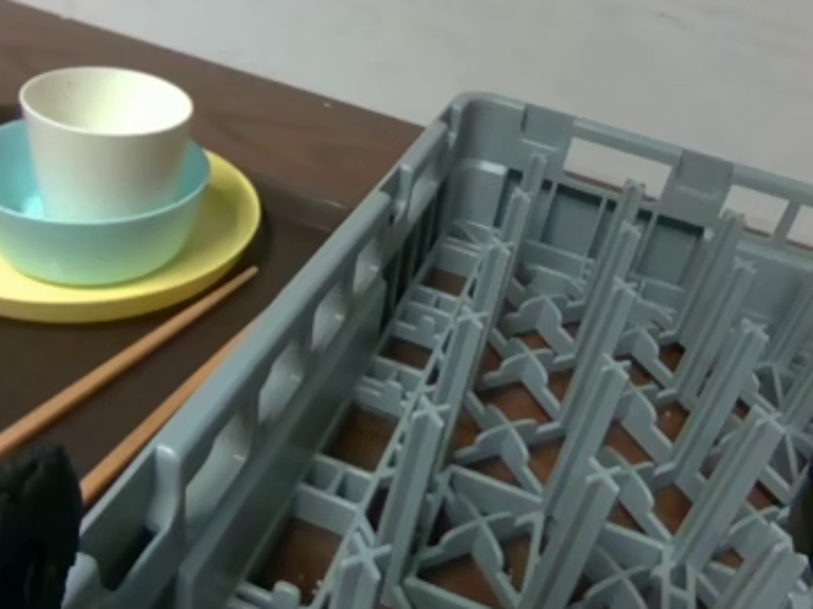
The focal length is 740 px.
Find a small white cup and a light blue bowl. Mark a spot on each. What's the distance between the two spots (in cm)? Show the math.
Small white cup: at (107, 114), depth ≈ 36.9 cm
Light blue bowl: at (78, 254), depth ≈ 34.5 cm
Gap across the image ≈ 7.0 cm
Depth gap = 36.9 − 34.5 = 2.4 cm
Total distance = √(gap across the image² + depth gap²) = √(7.0² + 2.4²) = 7.4 cm
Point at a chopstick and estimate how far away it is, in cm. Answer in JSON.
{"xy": [32, 424], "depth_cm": 28.7}
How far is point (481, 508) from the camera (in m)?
0.291
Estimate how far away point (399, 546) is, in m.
0.238
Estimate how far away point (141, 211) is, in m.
0.356
